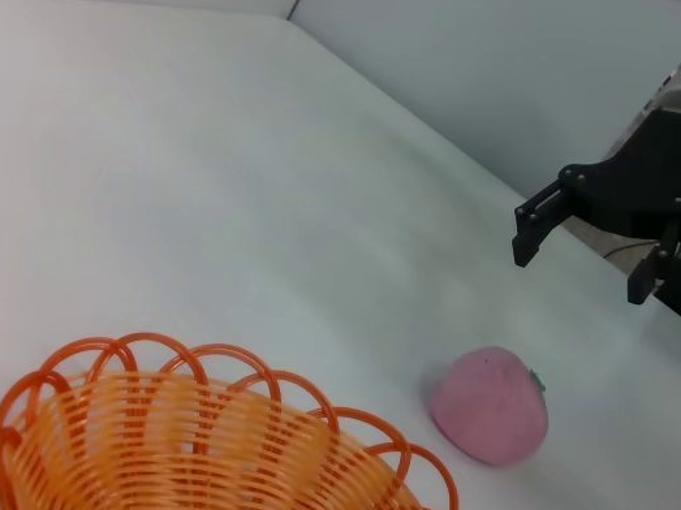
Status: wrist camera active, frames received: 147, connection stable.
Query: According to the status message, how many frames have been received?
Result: 147 frames
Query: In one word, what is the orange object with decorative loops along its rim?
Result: Basket
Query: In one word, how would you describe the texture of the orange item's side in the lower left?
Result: Woven
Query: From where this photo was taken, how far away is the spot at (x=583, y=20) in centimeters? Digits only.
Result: 79.7
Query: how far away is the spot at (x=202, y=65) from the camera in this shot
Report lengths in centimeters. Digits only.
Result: 64.8
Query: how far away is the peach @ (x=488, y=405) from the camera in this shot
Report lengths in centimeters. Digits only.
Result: 39.7
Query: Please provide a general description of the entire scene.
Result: A pale, smooth surface holds an orange container with a looped rim at the lower left and a pink, rounded object with a small green part to its right. A black mechanical gripper extends into view from the right edge.
